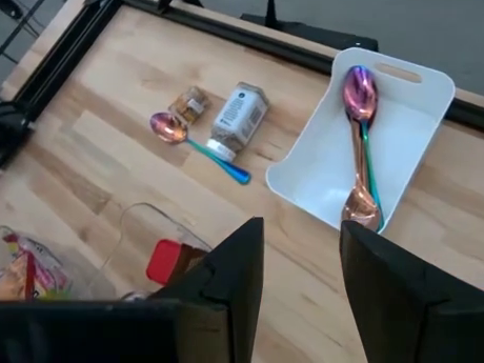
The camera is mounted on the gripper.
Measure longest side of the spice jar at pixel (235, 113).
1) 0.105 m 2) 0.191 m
1

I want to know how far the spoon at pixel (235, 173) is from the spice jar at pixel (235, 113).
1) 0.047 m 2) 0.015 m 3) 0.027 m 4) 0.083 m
4

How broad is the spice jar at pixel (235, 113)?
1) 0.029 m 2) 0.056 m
2

